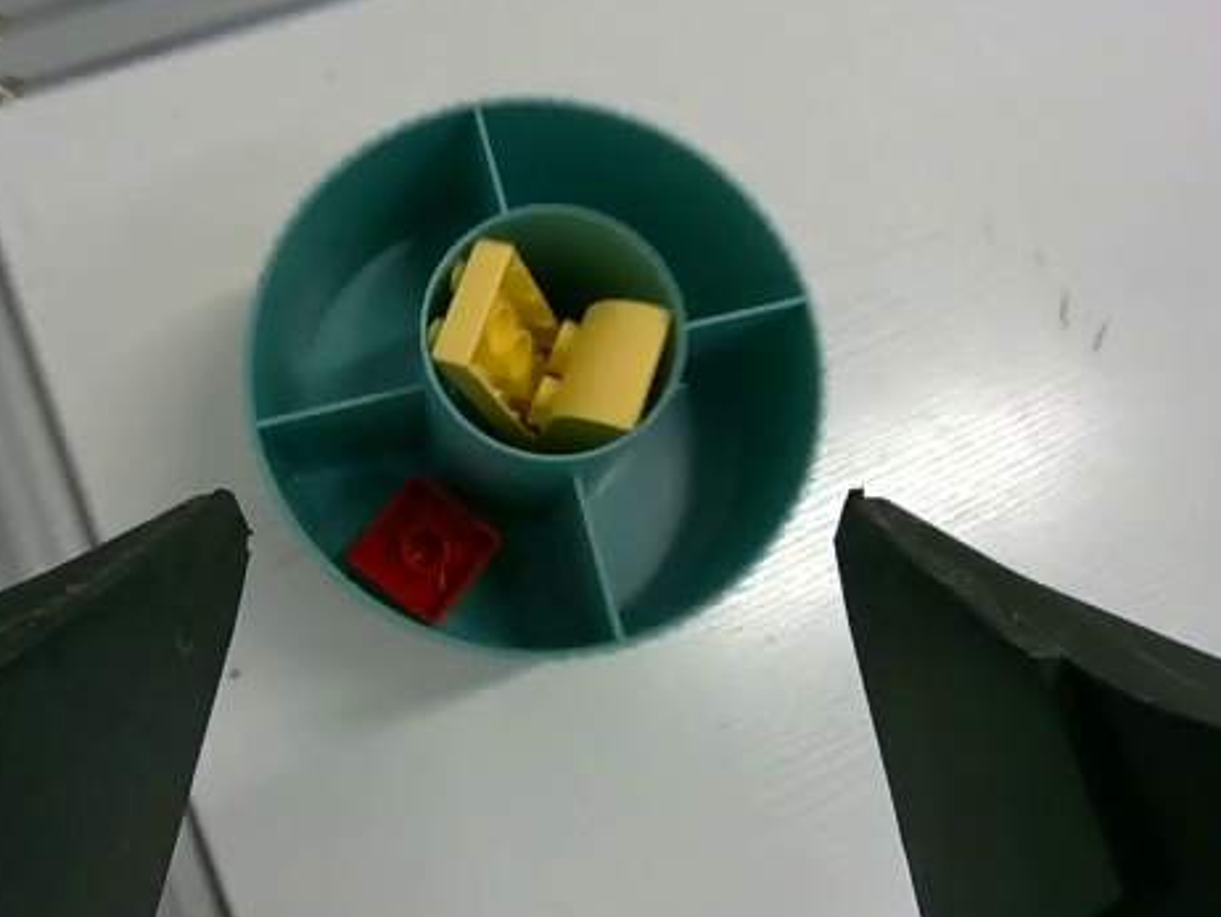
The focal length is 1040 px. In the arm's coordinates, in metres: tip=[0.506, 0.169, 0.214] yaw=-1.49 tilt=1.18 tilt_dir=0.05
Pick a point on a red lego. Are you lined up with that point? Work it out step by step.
Red lego: at (424, 550)
Going straight down, the gripper lands at: (518, 627)
Error right in the picture ≈ -0.027 m
Error up in the picture ≈ 0.020 m
Picture right, in the arm's axes = (cos(yaw), sin(yaw)) = (cos(-1.49), sin(-1.49)) = (0.081, -0.997)
Picture up, in the arm's axes = (-sin(yaw), cos(yaw)) = (0.997, 0.081)
Move = error right · picture right + error up · picture up = -0.027 · (0.081, -0.997) + 0.020 · (0.997, 0.081) = (0.018, 0.029) m
Goal = tip + move = (0.506, 0.169) + (0.018, 0.029) = (0.524, 0.198) m
Distance to move = √(0.018² + 0.029²) = 0.034 m
Lined up (within 0.02 m)? 0.034 ≥ 0.02, so no
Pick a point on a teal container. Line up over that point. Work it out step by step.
Teal container: at (630, 532)
Going straight down, the gripper lands at: (518, 627)
Error right in the picture ≈ 0.036 m
Error up in the picture ≈ 0.031 m
Picture right, in the arm's axes = (cos(yaw), sin(yaw)) = (cos(-1.49), sin(-1.49)) = (0.081, -0.997)
Picture up, in the arm's axes = (-sin(yaw), cos(yaw)) = (0.997, 0.081)
Move = error right · picture right + error up · picture up = 0.036 · (0.081, -0.997) + 0.031 · (0.997, 0.081) = (0.034, -0.033) m
Goal = tip + move = (0.506, 0.169) + (0.034, -0.033) = (0.540, 0.136) m
Distance to move = √(0.034² + (-0.033)²) = 0.047 m
Lined up before the move (within 0.02 m)? 0.047 ≥ 0.02, so no
